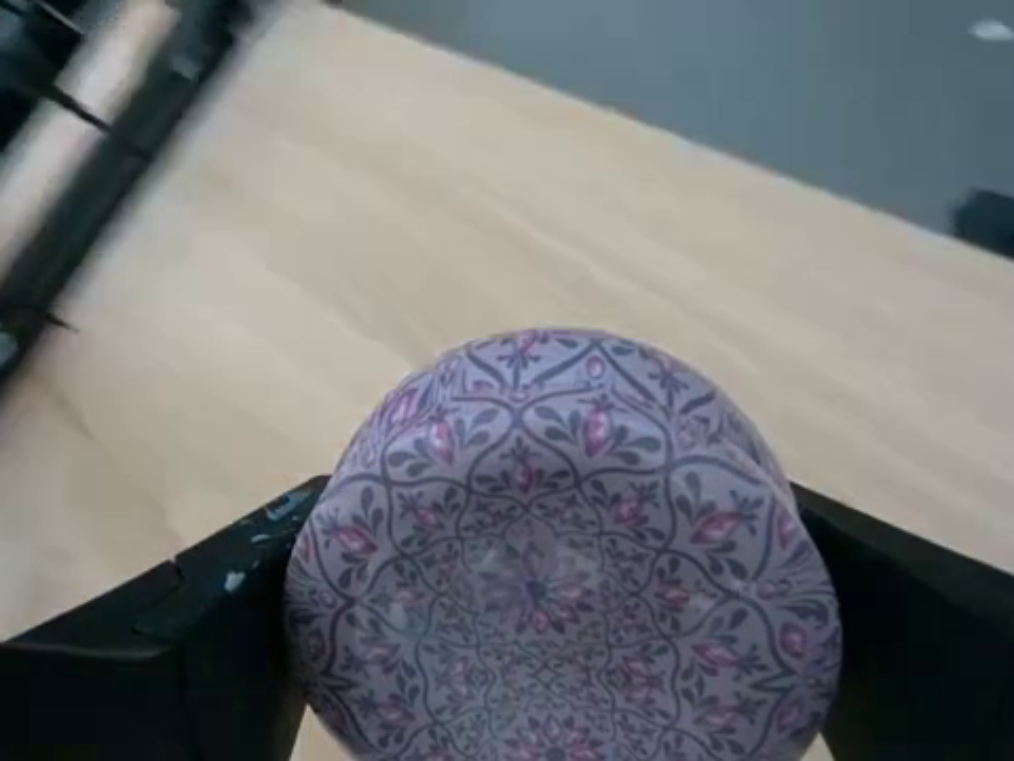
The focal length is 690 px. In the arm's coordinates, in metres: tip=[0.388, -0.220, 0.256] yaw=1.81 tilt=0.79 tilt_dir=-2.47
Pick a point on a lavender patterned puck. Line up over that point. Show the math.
Lavender patterned puck: pixel (560, 595)
Spot straight below the gripper: (538, 500)
Gap right in the picture ~ 0.011 m
Gap up in the picture ~ -0.016 m
Picture right, in the arm's axes = (cos(yaw), sin(yaw)) = (cos(1.81), sin(1.81)) = (-0.237, 0.972)
Picture up, in the arm's axes = (-sin(yaw), cos(yaw)) = (-0.972, -0.237)
Move = gap right * picture right + gap up * picture up = 0.011 * (-0.237, 0.972) + (-0.016) * (-0.972, -0.237) = (0.013, 0.014) m
Goal = tip + move = (0.388, -0.220) + (0.013, 0.014) = (0.401, -0.206) m
Length of the move = sqrt(0.013**2 + 0.014**2) = 0.019 m
Lined up before moving (within 0.02 m)? 0.019 < 0.02, so yes
